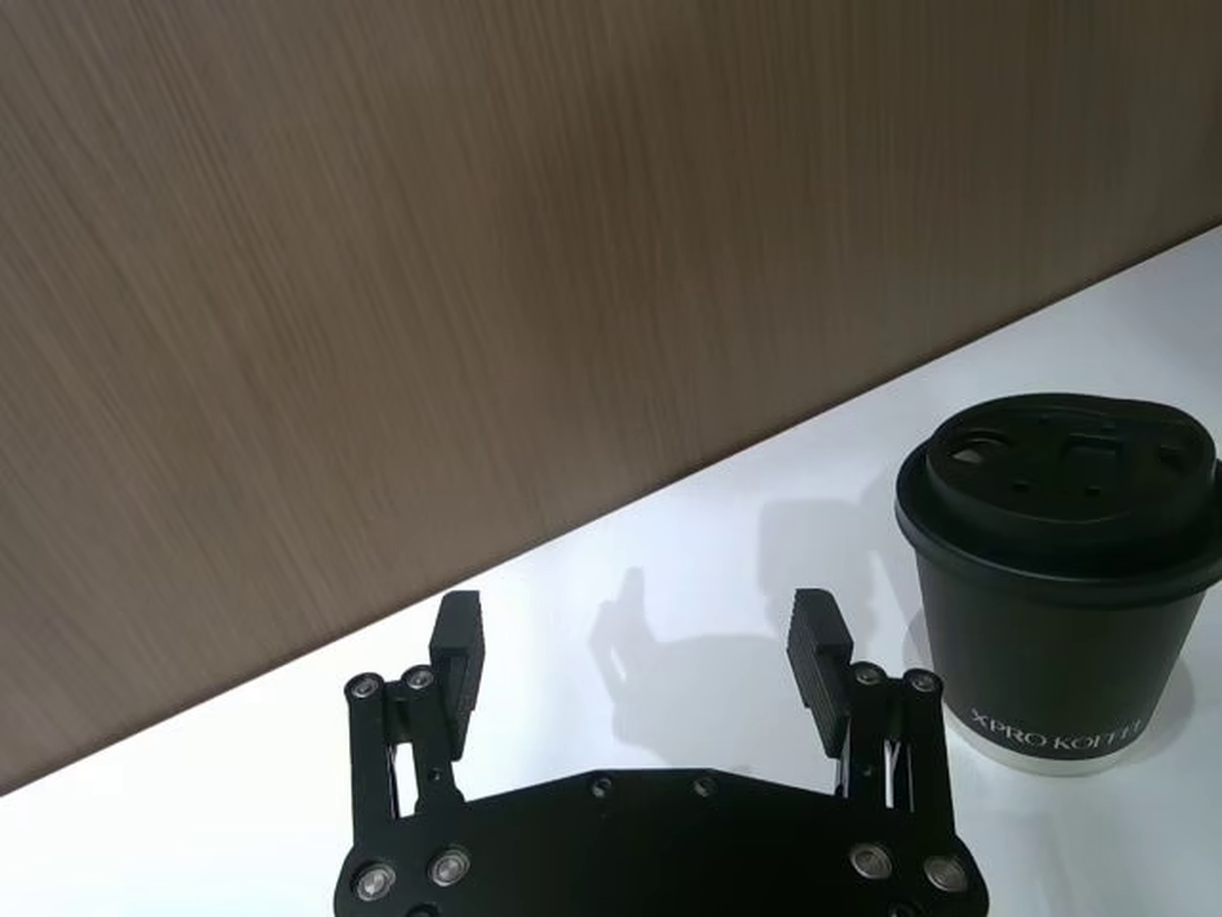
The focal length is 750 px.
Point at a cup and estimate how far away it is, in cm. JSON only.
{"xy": [1058, 516], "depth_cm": 19.2}
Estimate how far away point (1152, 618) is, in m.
0.196
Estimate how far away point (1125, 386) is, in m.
0.419
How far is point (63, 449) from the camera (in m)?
0.298
